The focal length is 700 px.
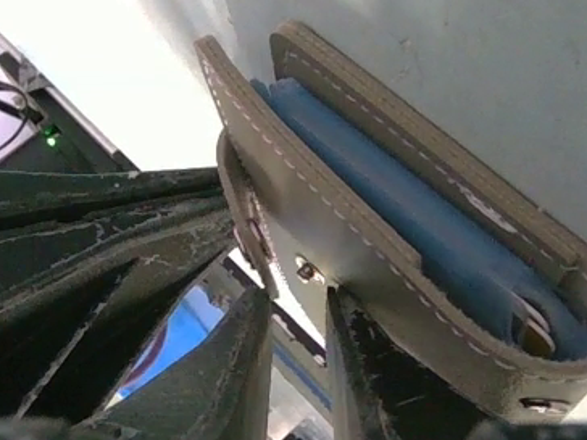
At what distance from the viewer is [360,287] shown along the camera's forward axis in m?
0.110

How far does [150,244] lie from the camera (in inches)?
6.04

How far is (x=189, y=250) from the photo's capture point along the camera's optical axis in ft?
0.542

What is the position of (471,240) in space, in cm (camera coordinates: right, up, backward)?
(2.4, -0.3, -9.3)

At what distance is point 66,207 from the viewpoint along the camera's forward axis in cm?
14.8

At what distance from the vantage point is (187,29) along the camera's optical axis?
0.503 feet

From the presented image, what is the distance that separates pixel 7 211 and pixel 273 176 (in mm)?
61

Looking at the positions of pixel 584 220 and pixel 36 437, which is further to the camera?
pixel 584 220

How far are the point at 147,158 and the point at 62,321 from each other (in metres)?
0.176

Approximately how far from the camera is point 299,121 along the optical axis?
107 millimetres

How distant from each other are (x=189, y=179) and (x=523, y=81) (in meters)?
0.103

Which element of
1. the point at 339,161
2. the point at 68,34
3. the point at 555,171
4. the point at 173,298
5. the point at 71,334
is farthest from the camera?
the point at 68,34

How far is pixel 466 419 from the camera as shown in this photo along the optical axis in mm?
78

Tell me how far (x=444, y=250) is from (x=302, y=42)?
3.8cm

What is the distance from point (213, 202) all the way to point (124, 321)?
3.7cm

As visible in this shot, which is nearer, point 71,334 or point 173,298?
point 71,334

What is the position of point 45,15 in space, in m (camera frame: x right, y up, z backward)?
(-0.099, 0.082, -0.277)

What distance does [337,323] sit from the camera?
0.386ft

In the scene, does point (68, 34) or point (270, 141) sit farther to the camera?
point (68, 34)

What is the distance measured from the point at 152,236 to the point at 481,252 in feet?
0.268

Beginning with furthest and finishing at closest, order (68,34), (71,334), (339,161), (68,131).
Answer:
1. (68,131)
2. (68,34)
3. (71,334)
4. (339,161)

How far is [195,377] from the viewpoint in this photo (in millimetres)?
93

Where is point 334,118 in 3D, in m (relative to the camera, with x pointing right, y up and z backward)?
(0.006, 0.016, -0.107)
